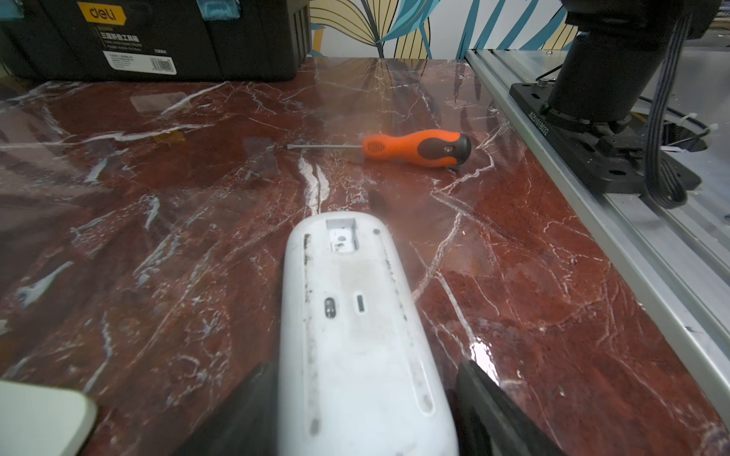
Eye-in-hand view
**Question:** Estimate the left/right move needed to align the gripper with the upturned mouse located at x=352, y=301.
**Answer:** Left: 0.5 cm.

**Question:** Does the robot need to move its hand up or down, as its camera sees things, to point at the upturned mouse located at x=352, y=301?
**Answer:** Up.

**Question:** Measured only along the gripper's pointing direction, how far away from the fingertips is the upturned mouse located at x=352, y=301?
**Answer:** Roughly 1.3 cm.

